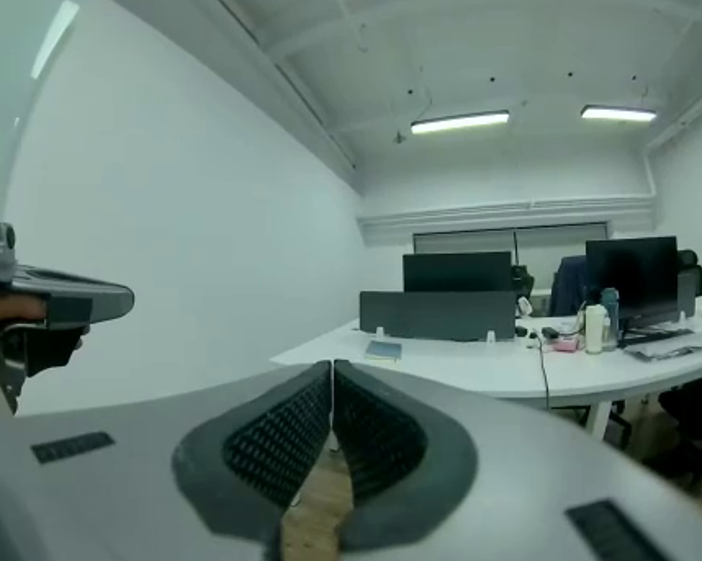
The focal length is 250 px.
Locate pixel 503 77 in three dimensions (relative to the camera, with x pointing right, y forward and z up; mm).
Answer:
(1947, 2168, 2414)

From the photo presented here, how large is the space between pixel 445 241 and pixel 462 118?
2.148 metres

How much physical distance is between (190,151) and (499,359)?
6.152 feet

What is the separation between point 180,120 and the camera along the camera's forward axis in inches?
40.79

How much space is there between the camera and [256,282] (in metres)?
1.730

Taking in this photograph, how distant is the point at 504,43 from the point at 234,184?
310.2cm

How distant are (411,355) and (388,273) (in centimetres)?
336.6

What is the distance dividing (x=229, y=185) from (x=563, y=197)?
4.463 m

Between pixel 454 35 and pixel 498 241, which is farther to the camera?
pixel 498 241

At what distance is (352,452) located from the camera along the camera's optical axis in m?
0.100

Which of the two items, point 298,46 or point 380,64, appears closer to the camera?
point 298,46

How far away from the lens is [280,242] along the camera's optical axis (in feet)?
6.641

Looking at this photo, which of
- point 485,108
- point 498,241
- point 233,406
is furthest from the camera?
point 498,241

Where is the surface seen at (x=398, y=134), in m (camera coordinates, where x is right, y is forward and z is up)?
(0.677, 2.989, 1.972)

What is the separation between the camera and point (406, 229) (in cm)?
420.8

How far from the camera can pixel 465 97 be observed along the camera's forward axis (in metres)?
2.621

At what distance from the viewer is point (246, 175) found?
1.606 metres

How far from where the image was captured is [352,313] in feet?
11.572

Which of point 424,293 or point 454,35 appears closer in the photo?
point 424,293

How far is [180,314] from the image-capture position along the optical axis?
1.146m

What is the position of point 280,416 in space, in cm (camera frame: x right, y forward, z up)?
(-2.3, 7.8, -4.6)

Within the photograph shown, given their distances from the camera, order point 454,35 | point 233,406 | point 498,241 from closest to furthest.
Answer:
point 233,406 < point 454,35 < point 498,241

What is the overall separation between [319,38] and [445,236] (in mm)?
3488
